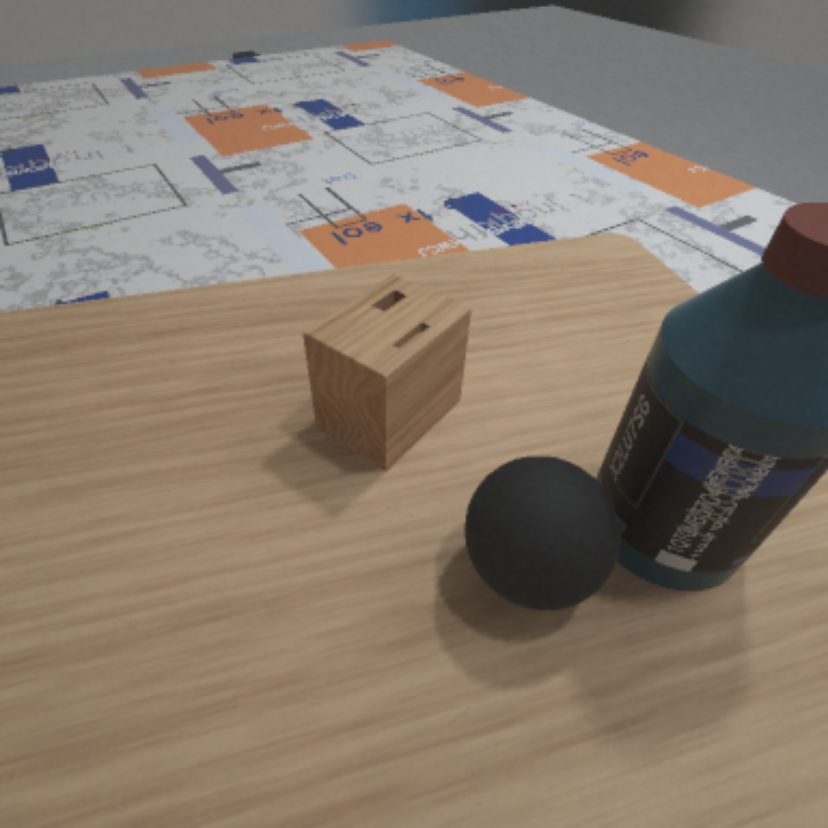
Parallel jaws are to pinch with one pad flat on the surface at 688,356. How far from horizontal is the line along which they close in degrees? 35
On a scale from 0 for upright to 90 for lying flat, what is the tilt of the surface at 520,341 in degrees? 90
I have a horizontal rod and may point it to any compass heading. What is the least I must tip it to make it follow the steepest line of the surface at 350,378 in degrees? 90
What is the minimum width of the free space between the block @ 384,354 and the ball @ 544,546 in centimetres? 5.0
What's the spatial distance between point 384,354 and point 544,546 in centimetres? 10.0
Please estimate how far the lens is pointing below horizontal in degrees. 45
